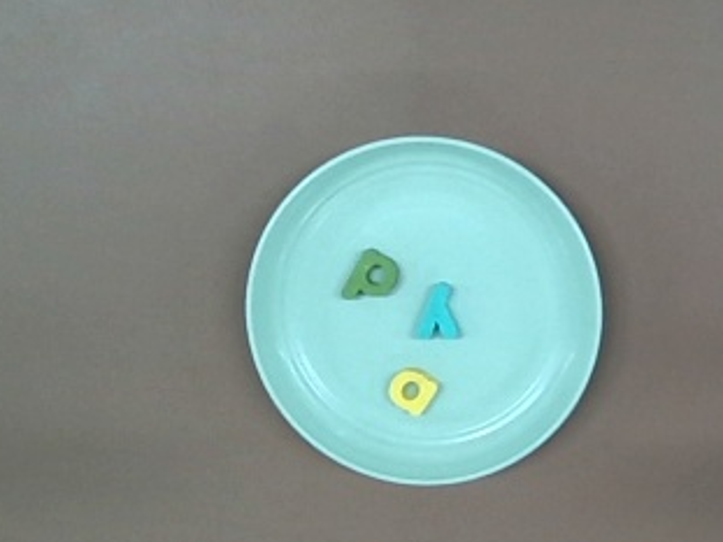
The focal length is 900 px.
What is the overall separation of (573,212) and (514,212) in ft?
0.112

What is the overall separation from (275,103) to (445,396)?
0.633ft

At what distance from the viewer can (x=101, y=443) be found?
1.891ft

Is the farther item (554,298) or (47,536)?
(47,536)

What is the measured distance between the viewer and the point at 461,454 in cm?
52.2

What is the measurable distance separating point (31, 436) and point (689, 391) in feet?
1.314

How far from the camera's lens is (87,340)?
1.863ft

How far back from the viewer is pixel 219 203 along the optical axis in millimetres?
540

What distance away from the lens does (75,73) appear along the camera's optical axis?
1.786 feet

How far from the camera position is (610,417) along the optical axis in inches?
20.30

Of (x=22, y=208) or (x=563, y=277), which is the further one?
(x=22, y=208)

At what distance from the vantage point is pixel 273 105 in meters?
0.526

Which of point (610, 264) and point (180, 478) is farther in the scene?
point (180, 478)

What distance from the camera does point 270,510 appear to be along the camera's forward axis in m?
0.563

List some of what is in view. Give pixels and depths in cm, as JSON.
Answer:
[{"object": "green plate", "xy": [528, 259], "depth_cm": 50.4}]

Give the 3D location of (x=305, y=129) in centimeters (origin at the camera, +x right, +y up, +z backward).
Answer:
(-2.9, 7.9, -52.5)

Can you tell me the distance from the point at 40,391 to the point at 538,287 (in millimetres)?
308

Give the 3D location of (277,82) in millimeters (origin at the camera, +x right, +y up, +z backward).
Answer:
(-45, 105, -524)
